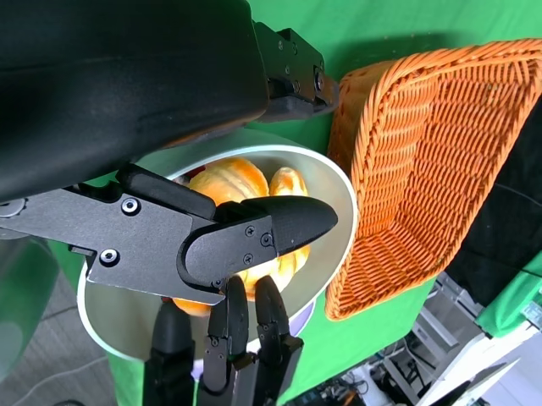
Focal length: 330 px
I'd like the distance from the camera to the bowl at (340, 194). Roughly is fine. 26 centimetres.
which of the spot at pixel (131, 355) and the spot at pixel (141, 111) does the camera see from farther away The spot at pixel (131, 355).
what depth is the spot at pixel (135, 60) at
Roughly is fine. 8 centimetres.
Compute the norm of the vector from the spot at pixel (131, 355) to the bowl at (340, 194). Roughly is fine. 19 centimetres.
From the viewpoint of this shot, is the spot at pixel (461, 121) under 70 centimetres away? Yes.
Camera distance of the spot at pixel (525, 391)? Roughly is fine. 412 centimetres.
